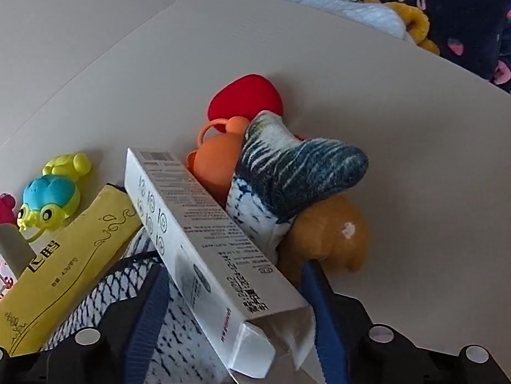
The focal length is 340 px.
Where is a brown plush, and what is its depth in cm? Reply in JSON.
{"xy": [330, 227], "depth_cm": 12.6}
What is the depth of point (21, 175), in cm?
28.5
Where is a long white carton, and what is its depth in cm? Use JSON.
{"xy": [206, 257], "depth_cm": 11.0}
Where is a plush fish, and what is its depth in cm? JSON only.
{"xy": [183, 368], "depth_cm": 11.8}
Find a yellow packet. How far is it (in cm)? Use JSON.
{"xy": [63, 268], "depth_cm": 16.3}
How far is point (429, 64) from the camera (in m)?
0.199
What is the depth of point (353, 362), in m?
0.069
